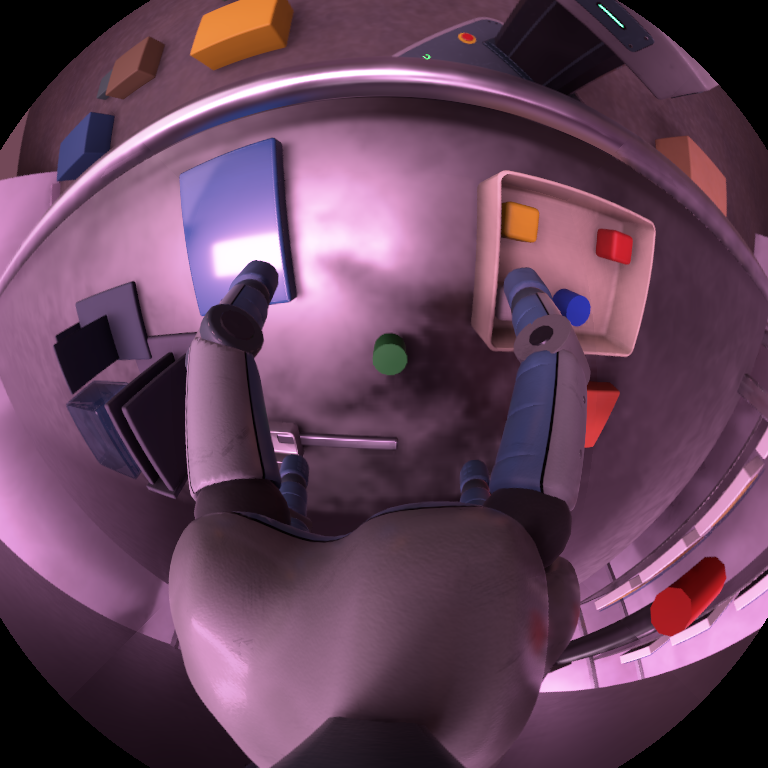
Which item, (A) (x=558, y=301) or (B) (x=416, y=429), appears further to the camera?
(B) (x=416, y=429)

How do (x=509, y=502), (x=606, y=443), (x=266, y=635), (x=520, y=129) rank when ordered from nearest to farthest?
1. (x=266, y=635)
2. (x=509, y=502)
3. (x=520, y=129)
4. (x=606, y=443)

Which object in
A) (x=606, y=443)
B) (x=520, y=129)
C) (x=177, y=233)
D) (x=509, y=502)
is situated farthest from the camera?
(x=606, y=443)

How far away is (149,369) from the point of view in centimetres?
18.8

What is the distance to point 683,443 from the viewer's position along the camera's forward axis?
295 millimetres

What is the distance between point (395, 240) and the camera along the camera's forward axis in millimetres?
178

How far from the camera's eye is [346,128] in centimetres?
13.2

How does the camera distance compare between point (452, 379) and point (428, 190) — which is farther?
point (452, 379)

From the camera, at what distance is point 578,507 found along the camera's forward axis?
1.189 ft

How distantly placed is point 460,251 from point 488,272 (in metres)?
0.037

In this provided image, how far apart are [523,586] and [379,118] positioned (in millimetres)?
239

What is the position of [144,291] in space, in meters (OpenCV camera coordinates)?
(-0.248, -0.096, 0.191)

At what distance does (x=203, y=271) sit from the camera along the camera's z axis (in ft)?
0.558

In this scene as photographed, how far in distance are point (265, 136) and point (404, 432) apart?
29.7cm

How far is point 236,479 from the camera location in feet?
0.157

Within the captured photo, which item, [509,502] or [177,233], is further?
[177,233]

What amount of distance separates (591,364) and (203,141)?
42.0 centimetres

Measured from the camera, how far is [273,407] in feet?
0.847

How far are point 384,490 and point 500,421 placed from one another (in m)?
0.163

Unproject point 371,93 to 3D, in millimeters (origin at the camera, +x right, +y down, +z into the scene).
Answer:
(-7, -164, 89)

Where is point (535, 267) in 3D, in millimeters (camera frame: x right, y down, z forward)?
(120, -93, 178)

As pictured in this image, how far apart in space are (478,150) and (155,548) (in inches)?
54.21

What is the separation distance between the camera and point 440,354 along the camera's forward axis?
0.736ft
